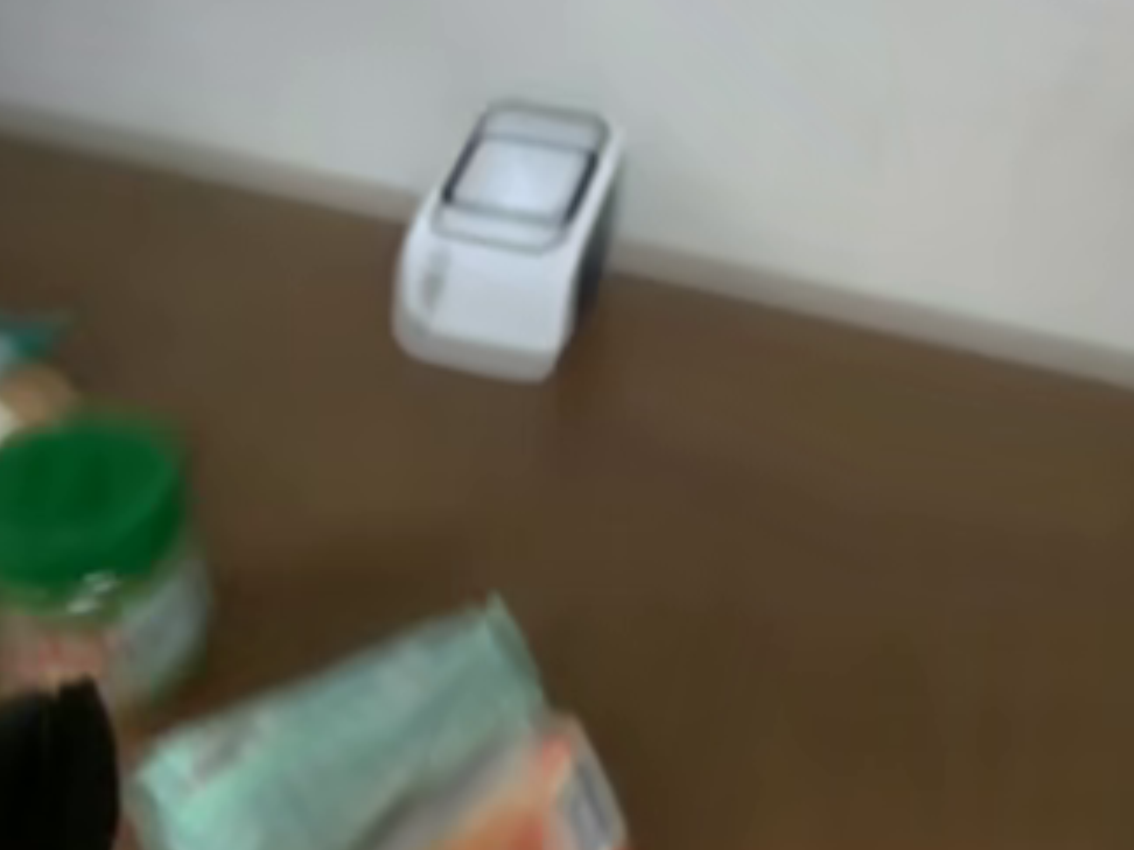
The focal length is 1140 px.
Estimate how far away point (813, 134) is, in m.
0.624
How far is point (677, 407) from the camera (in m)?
0.561
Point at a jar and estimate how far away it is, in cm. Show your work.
Location: (89, 589)
Edge pixels: (54, 426), (114, 706)
Size in pixels = sqrt((114 - 54)^2 + (706 - 426)^2) = 286 px
Physical size ≈ 9.6 cm
Distance = focal length * physical size / size in pixels = 1140 * 9.6 / 286 = 38.3 cm
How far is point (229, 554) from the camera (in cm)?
45.7
